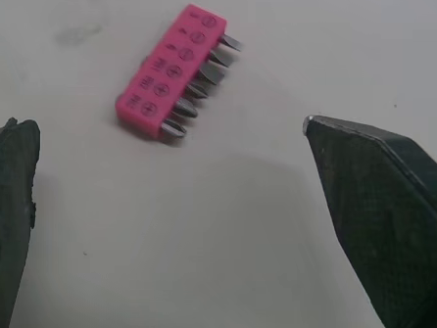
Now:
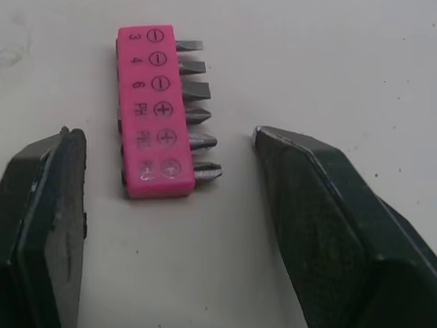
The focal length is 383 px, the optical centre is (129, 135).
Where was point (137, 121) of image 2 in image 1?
moved
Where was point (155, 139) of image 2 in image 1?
moved
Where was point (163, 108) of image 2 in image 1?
moved
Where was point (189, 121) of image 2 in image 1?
moved
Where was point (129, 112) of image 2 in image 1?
moved
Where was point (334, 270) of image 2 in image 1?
on the gripper
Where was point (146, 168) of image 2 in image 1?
moved
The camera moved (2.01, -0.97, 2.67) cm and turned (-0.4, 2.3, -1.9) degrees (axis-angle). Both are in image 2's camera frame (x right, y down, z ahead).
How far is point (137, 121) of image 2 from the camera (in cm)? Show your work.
In image 1: it moved, so can't triangulate
Depth ~ 9.5 cm
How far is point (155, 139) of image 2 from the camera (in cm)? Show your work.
In image 1: it moved, so can't triangulate
Depth ~ 9.3 cm
